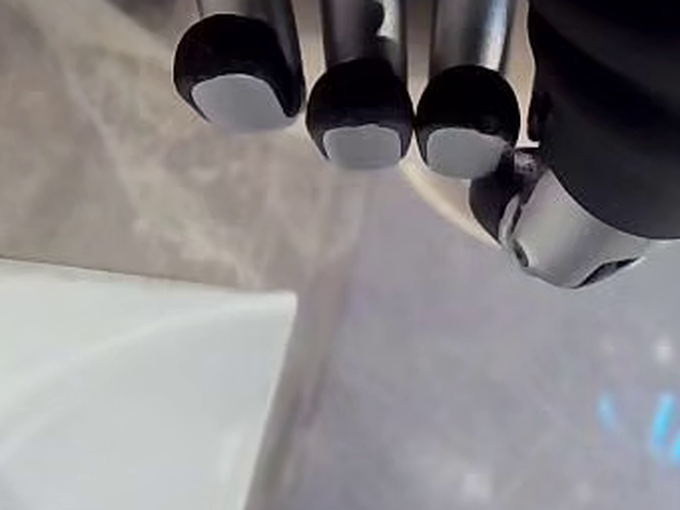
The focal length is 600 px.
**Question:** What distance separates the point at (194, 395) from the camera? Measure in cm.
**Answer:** 20.6 cm, roughly.

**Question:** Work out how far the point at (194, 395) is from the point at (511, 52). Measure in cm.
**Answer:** Around 15.0 cm, point to point.

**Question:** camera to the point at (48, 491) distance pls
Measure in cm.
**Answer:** 19.8 cm.

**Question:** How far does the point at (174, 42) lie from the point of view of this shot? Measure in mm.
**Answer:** Roughly 133 mm.

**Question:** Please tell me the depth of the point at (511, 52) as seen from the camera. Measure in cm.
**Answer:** 10.7 cm.

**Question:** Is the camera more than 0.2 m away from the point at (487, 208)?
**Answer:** No

